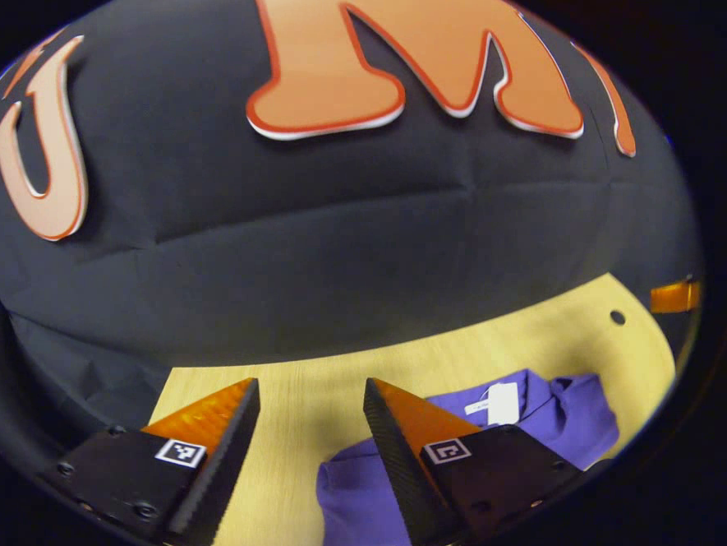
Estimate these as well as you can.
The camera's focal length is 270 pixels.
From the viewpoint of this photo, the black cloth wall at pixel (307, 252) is 29 cm away.
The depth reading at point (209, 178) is 19 cm.
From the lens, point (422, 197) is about 26 cm away.
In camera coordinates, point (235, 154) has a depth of 19 cm.
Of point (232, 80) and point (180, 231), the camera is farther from point (180, 231).
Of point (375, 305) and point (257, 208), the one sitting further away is point (375, 305).
